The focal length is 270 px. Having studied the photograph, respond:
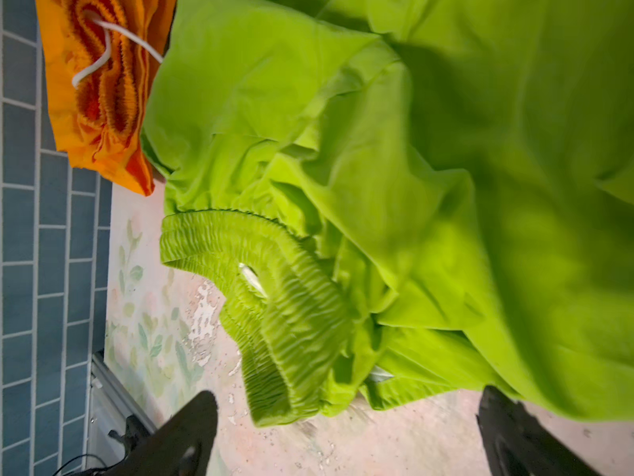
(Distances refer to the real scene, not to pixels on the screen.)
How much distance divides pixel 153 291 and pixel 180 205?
0.765 feet

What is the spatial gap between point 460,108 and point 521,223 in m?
0.076

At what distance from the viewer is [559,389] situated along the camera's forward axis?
0.130 metres

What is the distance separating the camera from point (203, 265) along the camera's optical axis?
0.901 feet

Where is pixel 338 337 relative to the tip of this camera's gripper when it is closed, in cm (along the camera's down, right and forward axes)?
(0.1, 0.5, 6.1)

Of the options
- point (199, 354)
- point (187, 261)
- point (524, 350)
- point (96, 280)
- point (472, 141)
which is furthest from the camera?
point (96, 280)

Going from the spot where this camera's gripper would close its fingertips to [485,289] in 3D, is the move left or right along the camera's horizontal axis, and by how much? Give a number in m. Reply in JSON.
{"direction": "right", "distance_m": 0.086}

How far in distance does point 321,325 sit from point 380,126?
0.352 ft

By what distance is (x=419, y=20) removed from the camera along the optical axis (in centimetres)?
17.1

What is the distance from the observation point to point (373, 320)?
18.5 cm

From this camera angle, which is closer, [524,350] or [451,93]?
[524,350]

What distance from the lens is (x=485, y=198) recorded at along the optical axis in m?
0.149

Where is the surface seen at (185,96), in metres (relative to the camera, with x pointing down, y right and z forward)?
(-0.124, -0.123, 0.270)

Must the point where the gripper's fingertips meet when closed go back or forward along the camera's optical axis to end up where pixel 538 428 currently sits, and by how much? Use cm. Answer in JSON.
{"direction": "back", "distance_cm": 2.8}

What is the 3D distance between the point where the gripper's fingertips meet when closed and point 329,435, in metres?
0.196

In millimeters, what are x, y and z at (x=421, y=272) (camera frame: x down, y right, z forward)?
(21, 66, 163)

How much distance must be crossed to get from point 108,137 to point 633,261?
52.0cm

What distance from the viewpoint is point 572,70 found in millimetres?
135

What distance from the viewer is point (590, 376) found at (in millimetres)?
126

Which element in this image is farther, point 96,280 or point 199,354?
point 96,280

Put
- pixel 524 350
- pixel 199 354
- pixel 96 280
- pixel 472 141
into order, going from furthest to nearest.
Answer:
1. pixel 96 280
2. pixel 199 354
3. pixel 472 141
4. pixel 524 350

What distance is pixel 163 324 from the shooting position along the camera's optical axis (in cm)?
44.2

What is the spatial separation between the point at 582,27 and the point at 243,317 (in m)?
0.293

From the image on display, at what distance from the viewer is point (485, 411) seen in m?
0.081

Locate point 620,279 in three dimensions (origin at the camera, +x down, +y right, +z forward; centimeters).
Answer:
(1.9, 15.5, 12.1)

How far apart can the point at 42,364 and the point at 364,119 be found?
0.776m

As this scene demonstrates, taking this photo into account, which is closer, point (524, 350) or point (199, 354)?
point (524, 350)
